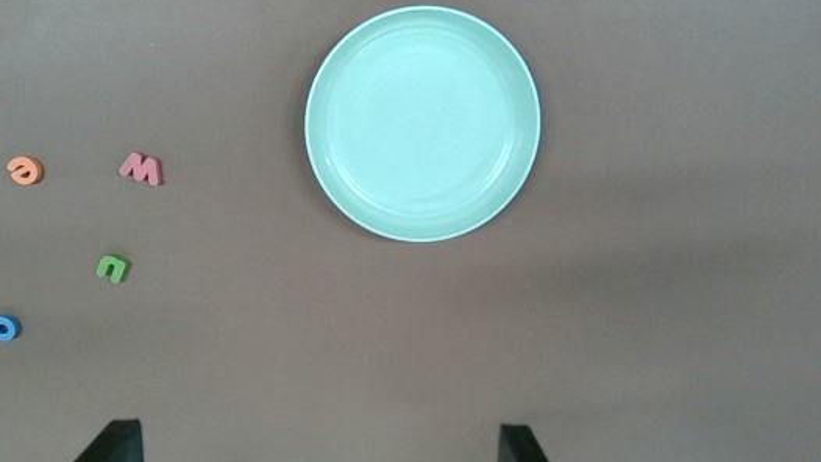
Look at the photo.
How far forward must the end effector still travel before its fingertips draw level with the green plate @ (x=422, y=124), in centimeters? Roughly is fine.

Roughly 38 centimeters ahead of the tips.

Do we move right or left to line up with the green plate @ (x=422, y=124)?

Going by the photo, right.

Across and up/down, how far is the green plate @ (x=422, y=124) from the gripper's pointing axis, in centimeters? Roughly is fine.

Move 6 centimeters right and 10 centimeters up.

